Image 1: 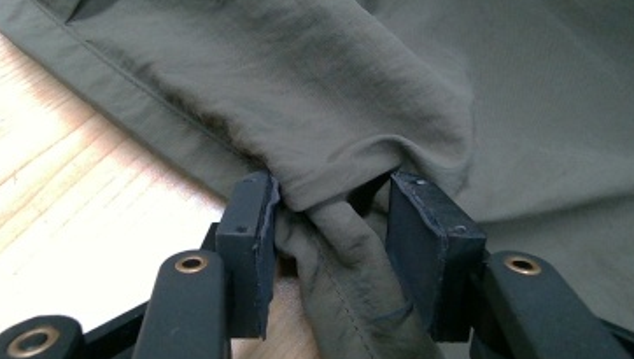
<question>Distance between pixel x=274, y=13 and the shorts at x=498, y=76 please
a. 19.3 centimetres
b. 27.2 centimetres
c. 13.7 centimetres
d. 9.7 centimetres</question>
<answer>d</answer>
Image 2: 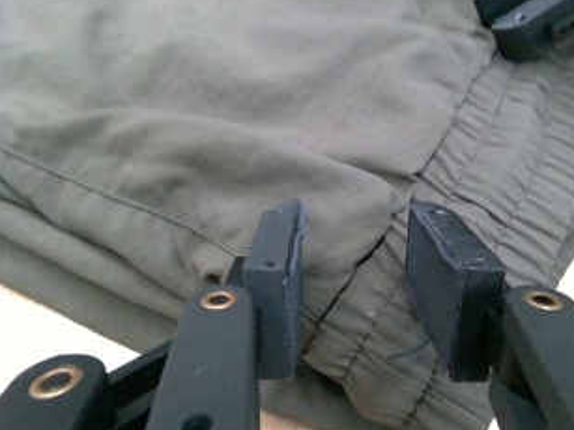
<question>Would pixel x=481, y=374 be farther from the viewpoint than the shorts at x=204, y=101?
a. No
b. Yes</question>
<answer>a</answer>
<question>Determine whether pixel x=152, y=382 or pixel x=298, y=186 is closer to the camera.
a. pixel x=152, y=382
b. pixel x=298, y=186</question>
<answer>a</answer>
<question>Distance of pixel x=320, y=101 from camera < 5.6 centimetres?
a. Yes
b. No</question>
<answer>b</answer>
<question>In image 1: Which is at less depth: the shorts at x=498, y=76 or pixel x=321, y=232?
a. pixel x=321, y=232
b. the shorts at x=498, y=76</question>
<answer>a</answer>
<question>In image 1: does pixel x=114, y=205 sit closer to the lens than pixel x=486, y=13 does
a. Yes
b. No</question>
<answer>a</answer>
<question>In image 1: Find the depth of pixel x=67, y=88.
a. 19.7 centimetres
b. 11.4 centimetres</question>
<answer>b</answer>
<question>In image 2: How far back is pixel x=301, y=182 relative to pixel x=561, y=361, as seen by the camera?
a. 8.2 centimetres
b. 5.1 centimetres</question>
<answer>b</answer>
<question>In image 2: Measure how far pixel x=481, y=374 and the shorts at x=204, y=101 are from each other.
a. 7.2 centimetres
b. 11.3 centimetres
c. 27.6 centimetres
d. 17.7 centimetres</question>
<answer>b</answer>
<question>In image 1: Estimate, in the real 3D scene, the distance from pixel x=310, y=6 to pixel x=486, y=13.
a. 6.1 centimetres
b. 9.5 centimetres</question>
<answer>b</answer>
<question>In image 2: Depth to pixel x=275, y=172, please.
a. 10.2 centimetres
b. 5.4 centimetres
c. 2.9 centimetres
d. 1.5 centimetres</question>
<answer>a</answer>
